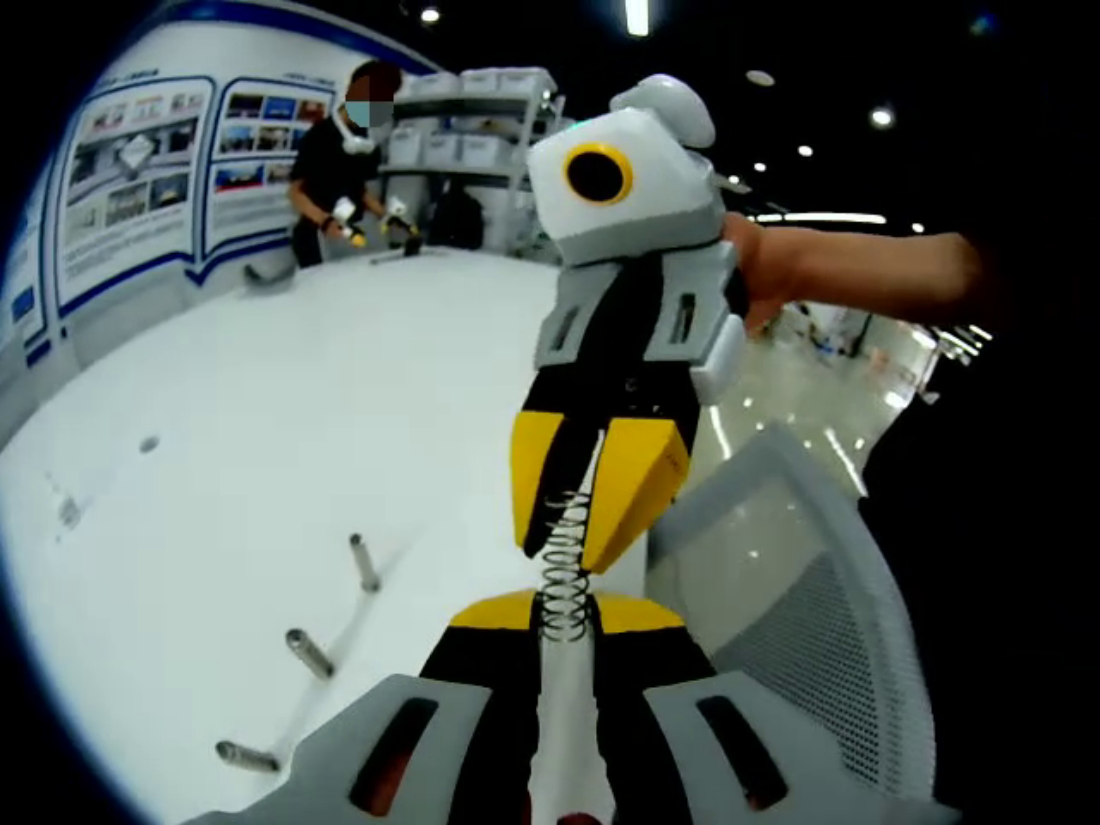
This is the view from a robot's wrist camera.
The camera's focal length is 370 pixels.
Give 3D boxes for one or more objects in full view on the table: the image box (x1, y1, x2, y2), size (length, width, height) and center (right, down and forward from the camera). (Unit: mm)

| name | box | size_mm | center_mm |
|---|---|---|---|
| small metal cylinder | [285, 629, 335, 679] | [18, 10, 56] | [-143, 146, 146] |

